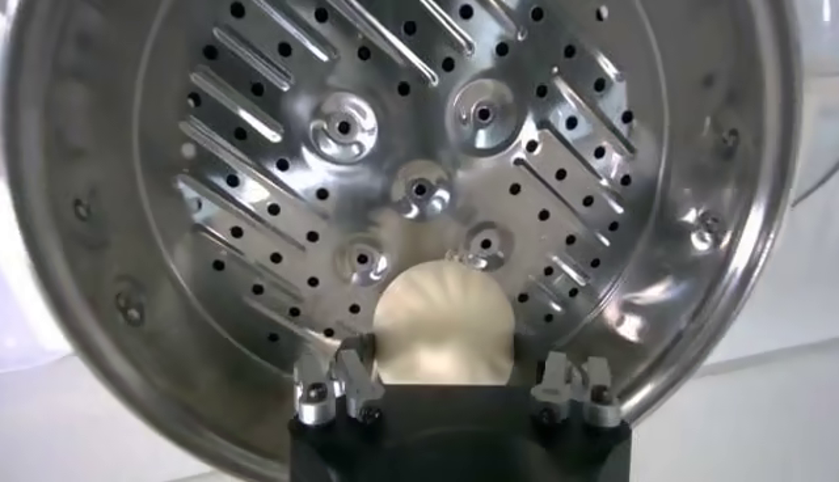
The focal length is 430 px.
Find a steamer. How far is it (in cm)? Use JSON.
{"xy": [629, 198], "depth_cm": 24.9}
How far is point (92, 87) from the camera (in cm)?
16.3
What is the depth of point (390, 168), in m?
0.229
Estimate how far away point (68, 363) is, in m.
0.410
